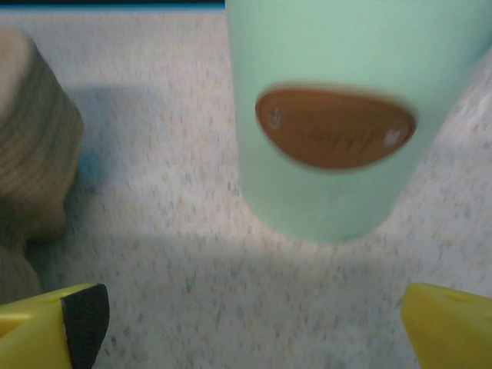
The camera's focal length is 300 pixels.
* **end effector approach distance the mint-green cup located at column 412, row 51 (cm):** 2.4
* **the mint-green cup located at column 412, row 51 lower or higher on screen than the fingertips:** higher
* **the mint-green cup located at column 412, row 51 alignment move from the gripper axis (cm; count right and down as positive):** (+4.5, -6.9)
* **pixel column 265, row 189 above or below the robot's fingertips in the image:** above
